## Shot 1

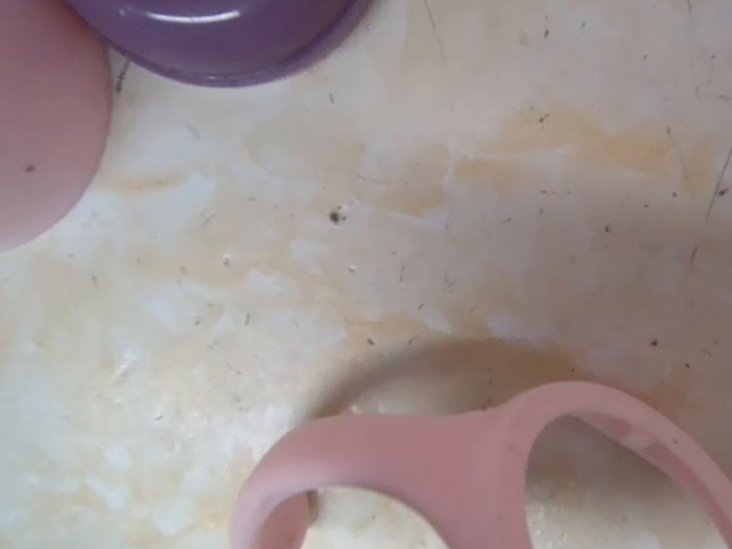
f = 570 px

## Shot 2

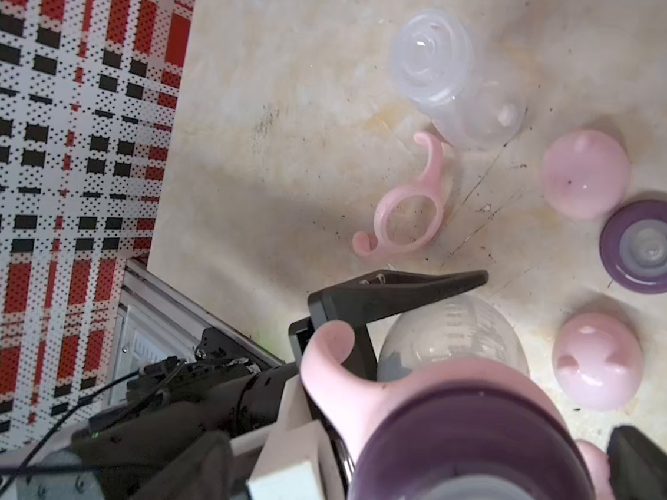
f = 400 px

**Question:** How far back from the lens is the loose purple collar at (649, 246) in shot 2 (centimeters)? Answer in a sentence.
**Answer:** The z-distance from the camera to the loose purple collar at (649, 246) in shot 2 is 25.2 centimetres.

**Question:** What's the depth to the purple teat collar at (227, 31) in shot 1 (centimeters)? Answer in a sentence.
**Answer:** The purple teat collar at (227, 31) in shot 1 is at a depth of 11.7 centimetres.

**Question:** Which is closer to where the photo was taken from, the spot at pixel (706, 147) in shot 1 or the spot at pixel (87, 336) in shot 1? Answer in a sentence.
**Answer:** The spot at pixel (706, 147) in shot 1 and the spot at pixel (87, 336) in shot 1 differ in depth, and the closer of them is the spot at pixel (706, 147) in shot 1.

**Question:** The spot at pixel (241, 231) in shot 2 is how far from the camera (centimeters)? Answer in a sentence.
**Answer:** The distance between the camera and the spot at pixel (241, 231) in shot 2 comes out to 56.7 centimetres.

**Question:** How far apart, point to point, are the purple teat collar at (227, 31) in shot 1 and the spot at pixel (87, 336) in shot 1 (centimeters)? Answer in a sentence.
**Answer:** The spot at pixel (87, 336) in shot 1 lies at a distance from the purple teat collar at (227, 31) in shot 1 of about 7.4 centimetres.

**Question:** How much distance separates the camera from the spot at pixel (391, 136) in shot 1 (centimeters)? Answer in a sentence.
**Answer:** Looking through the camera, the spot at pixel (391, 136) in shot 1 is about 13.2 centimetres away.

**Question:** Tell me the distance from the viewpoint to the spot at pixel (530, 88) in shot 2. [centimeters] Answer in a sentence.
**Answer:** The distance between the camera and the spot at pixel (530, 88) in shot 2 comes out to 32.5 centimetres.

